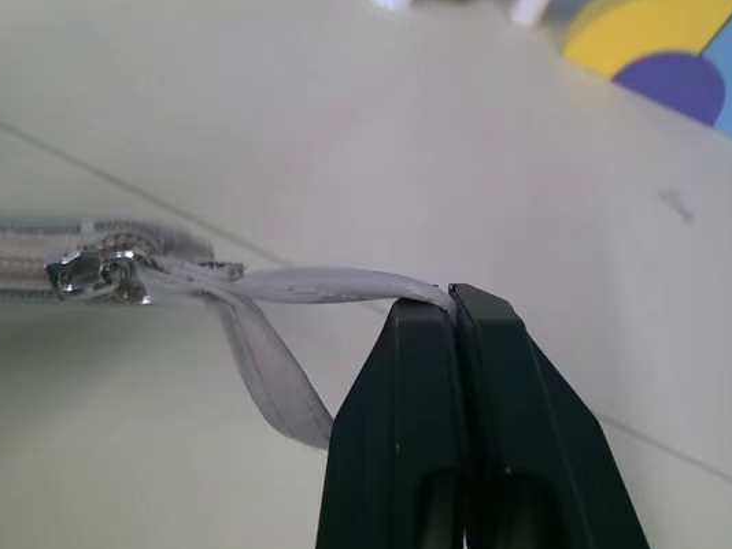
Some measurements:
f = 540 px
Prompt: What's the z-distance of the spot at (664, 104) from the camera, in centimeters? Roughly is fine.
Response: 50 cm.

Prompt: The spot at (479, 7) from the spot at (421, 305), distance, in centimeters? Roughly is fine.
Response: 51 cm.

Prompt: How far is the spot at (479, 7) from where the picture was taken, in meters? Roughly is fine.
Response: 0.51 m.

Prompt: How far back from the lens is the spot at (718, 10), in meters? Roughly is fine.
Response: 0.44 m.

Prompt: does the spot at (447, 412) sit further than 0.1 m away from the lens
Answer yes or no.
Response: No.

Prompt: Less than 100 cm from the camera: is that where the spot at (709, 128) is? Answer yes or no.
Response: Yes.

